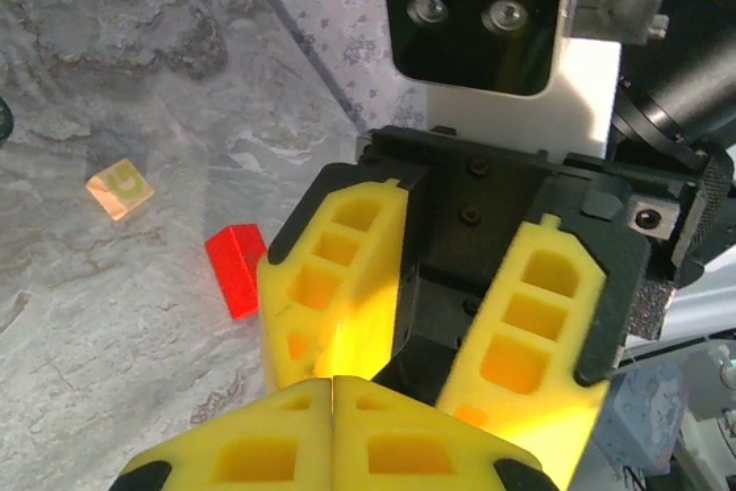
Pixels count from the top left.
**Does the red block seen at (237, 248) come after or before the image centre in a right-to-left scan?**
After.

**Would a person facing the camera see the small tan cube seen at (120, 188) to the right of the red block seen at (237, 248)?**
Yes.

